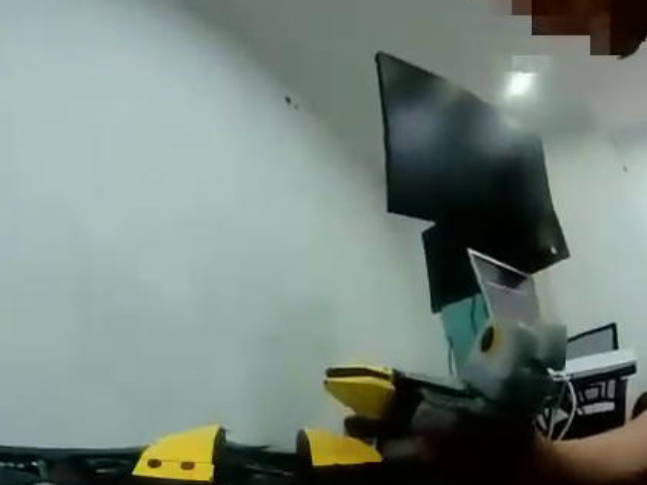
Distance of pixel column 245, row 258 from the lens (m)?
Approximately 0.976 metres
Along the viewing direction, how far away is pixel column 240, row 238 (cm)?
Approximately 99.1 centimetres
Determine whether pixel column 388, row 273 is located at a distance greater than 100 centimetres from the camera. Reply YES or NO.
YES
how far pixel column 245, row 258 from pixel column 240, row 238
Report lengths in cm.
Approximately 6.6 centimetres
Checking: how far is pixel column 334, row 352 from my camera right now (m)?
Approximately 1.223 metres
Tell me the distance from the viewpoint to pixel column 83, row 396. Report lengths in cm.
Approximately 43.6 centimetres
